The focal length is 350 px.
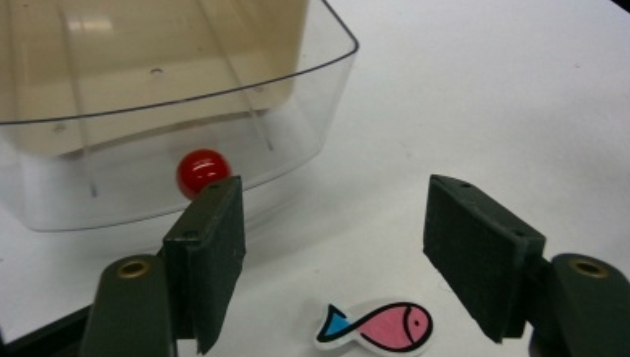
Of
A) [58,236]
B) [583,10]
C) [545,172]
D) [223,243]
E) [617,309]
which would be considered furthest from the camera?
[583,10]

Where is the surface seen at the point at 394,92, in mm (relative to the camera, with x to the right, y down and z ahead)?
(54, -57, 236)

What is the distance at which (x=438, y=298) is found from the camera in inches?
6.38

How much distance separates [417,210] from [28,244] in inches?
7.00

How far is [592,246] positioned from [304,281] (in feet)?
0.535

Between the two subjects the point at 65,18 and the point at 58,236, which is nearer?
the point at 58,236

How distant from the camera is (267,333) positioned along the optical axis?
5.50 inches

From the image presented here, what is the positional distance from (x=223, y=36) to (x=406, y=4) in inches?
7.11

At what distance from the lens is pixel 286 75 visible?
18.0 centimetres

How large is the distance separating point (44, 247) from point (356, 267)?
0.434ft

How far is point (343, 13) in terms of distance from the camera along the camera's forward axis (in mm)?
278

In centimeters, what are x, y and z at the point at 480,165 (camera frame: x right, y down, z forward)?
(10.0, -0.8, 21.3)

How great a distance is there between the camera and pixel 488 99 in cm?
25.1

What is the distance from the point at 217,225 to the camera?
7.2 cm

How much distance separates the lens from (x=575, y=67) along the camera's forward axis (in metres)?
0.298

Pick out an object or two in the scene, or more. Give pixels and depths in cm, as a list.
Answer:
- white table sheet (490,86): 26.0 cm
- red ball knob (204,173): 10.2 cm

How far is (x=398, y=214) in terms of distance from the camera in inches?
7.21

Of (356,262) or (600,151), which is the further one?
(600,151)
